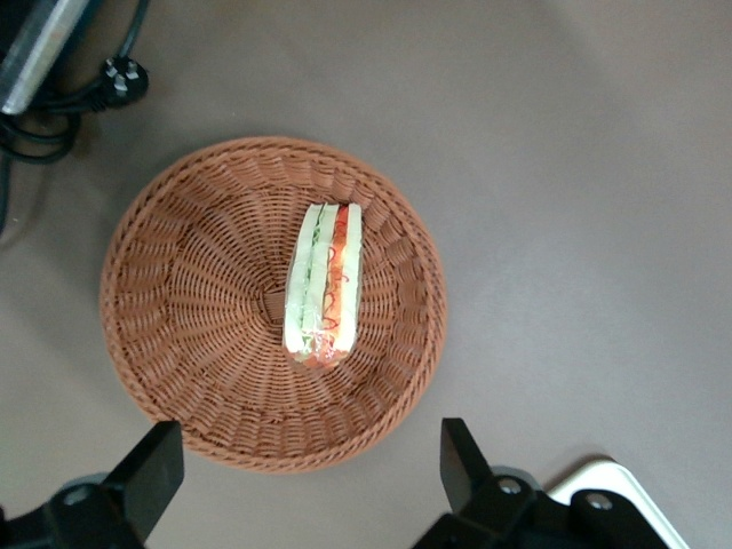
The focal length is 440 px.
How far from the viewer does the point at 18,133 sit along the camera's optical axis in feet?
1.233

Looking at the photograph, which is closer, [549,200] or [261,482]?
[549,200]

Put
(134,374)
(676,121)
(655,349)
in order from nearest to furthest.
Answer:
1. (134,374)
2. (676,121)
3. (655,349)

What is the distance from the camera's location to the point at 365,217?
1.317ft

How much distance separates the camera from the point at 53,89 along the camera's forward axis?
38.8 cm

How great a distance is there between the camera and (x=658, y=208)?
432 mm

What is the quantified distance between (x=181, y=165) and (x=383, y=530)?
0.414 metres

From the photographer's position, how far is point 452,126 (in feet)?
1.352

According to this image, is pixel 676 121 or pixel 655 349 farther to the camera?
pixel 655 349

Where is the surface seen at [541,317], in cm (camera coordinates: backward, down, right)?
(-44.5, 3.7, 17.3)

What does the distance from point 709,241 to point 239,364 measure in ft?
1.572

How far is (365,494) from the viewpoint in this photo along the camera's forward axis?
0.467 metres

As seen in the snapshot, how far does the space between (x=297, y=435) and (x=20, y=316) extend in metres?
0.290

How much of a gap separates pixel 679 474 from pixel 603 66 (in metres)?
0.430

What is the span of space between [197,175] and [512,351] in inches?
13.34

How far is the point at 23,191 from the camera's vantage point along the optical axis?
1.331 ft

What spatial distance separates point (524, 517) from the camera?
3.76 inches

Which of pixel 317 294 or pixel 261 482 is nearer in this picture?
pixel 317 294

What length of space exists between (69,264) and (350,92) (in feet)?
1.019

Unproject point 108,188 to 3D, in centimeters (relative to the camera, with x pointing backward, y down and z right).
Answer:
(-40.8, -8.6, -24.2)

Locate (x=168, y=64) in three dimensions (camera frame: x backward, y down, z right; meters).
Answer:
(-0.394, -0.193, -0.179)

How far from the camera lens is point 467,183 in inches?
16.57

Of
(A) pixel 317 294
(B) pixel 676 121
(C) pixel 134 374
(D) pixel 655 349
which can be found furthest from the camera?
(D) pixel 655 349
